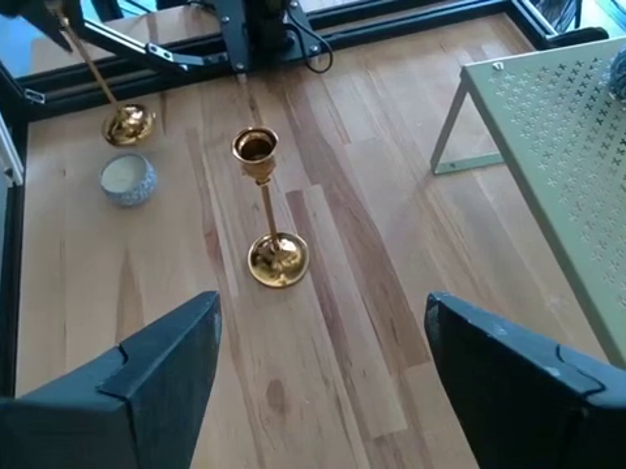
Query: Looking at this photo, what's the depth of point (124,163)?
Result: Point (124,163) sits about 19.6 in away.
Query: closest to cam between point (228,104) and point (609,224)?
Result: That's point (609,224).
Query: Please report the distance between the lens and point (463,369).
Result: Close to 3.5 in.
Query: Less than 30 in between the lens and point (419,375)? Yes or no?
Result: yes
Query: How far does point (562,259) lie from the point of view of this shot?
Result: Depth: 12.0 in.
